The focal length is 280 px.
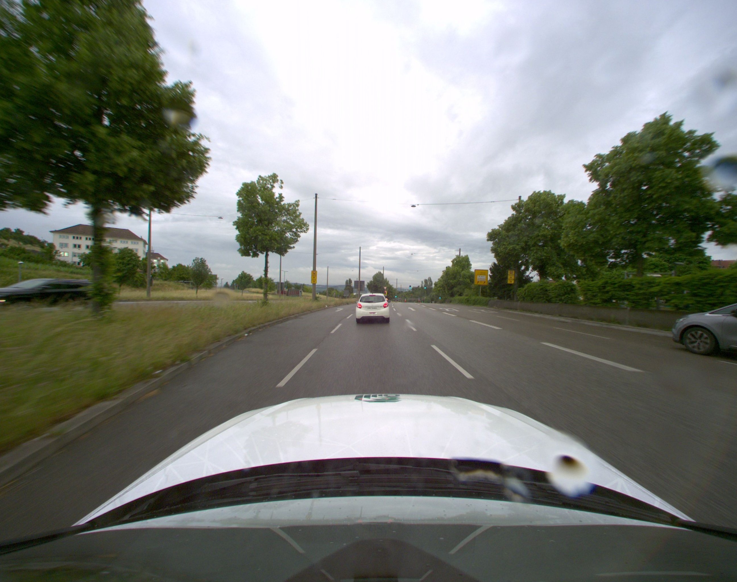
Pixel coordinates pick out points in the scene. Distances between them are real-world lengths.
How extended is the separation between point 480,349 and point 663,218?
15181mm

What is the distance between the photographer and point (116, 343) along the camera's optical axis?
5.39 metres

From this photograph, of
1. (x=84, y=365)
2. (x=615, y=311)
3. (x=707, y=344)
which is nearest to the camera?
(x=84, y=365)

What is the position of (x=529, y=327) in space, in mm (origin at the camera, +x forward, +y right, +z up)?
(11783, 6661, -1621)

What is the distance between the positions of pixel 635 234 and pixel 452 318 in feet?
35.6

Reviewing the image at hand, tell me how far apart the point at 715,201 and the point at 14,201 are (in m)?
25.3

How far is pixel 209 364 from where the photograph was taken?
241 inches

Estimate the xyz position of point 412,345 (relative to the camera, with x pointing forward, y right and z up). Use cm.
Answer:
(776, 110, -156)

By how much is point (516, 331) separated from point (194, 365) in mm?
10272

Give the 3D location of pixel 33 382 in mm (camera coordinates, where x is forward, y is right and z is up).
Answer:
(3490, -4304, -1163)

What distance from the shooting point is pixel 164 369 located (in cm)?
515

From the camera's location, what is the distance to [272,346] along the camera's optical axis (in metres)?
7.92

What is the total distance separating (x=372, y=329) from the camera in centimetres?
1153

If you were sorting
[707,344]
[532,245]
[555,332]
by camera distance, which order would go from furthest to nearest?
[532,245]
[555,332]
[707,344]

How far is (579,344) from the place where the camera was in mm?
8048

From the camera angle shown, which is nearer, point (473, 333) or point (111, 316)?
point (111, 316)

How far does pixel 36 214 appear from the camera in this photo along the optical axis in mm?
6475

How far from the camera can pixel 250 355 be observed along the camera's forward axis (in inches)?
268

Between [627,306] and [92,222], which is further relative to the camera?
[627,306]

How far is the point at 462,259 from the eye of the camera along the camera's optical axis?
178 ft

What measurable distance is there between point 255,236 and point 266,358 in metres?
12.5

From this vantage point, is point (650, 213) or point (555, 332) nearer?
point (555, 332)

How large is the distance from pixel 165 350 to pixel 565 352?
29.1 ft
